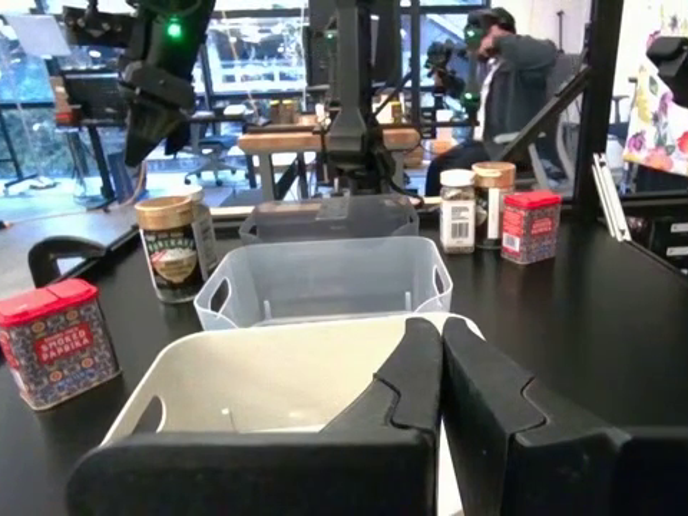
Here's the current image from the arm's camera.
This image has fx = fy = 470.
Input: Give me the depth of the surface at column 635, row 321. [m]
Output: approx. 0.46 m
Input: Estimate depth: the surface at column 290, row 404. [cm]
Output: approx. 32 cm
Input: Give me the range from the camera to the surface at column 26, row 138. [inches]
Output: approx. 139 in
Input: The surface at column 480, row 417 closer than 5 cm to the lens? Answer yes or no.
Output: no
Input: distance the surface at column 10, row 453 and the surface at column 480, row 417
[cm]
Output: approx. 43 cm
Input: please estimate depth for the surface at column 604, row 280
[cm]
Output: approx. 54 cm
